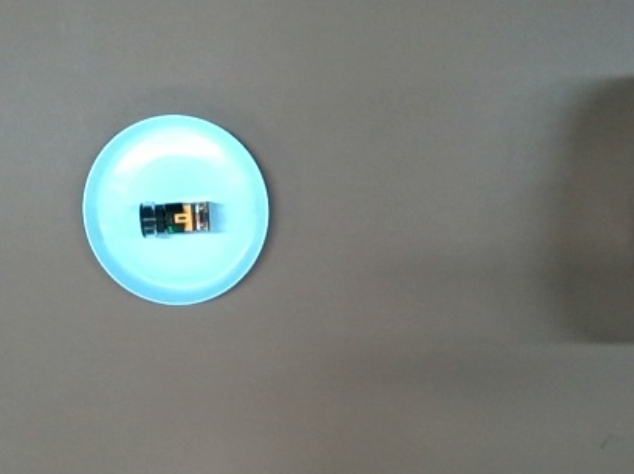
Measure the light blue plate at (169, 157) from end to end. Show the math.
Real span: about 18.5 cm
Endpoints: (109, 143), (243, 276)
Span in the image = sqrt((243 - 109)^2 + (276 - 143)^2) = 189 px
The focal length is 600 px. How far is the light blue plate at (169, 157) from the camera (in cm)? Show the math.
Depth = focal length * real span / span in the image = 600 * 18.5 / 189 = 58.7 cm
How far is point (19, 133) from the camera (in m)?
0.604
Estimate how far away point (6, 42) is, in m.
0.585
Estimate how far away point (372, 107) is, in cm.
57.6
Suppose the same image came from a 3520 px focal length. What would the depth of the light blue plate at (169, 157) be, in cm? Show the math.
Depth = focal length * real span / span in the image = 3520 * 18.5 / 189 = 344.6 cm
